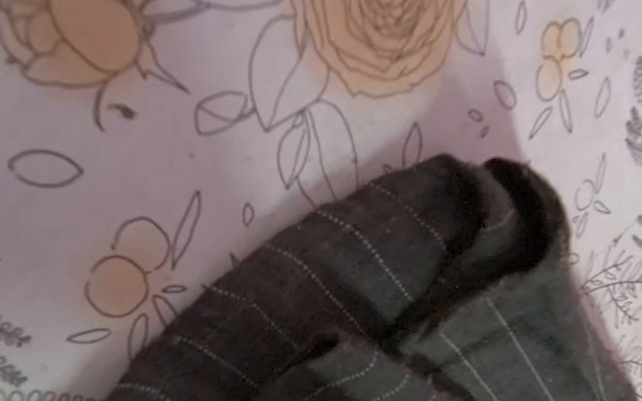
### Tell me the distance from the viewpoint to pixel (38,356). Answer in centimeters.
8.7 centimeters

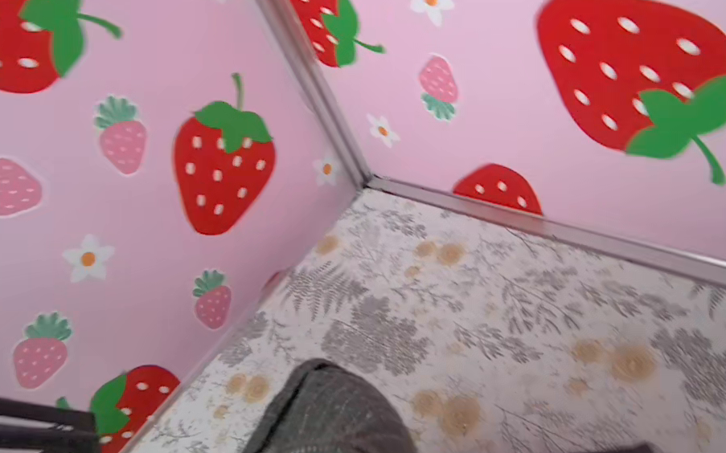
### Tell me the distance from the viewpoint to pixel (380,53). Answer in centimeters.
72.5 centimeters

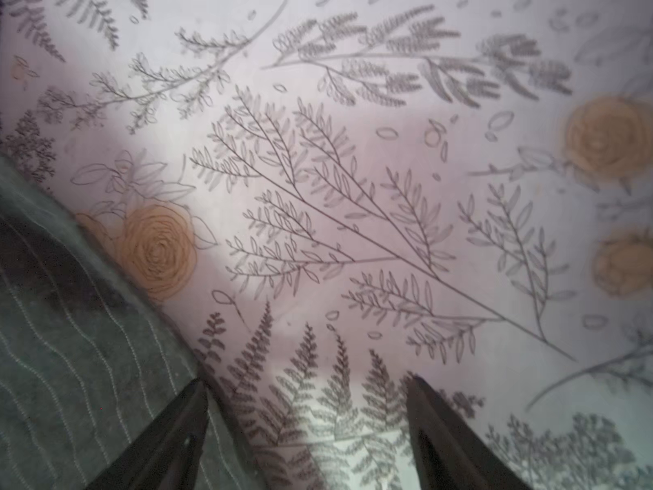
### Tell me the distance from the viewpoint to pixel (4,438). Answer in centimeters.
10.6 centimeters

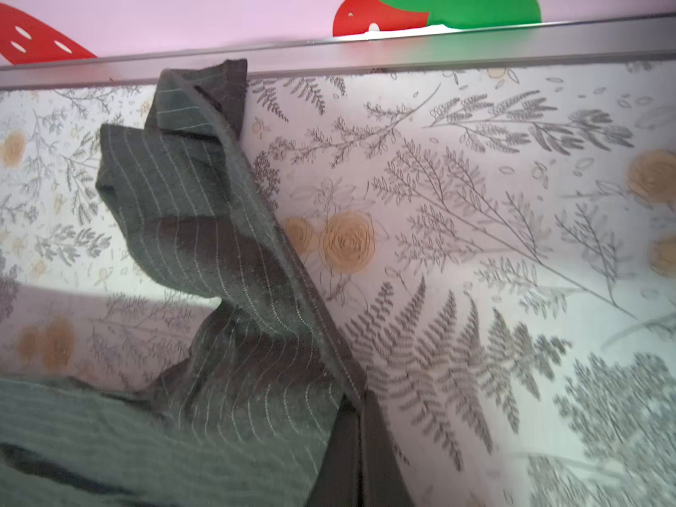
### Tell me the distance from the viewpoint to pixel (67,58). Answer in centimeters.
34.4 centimeters

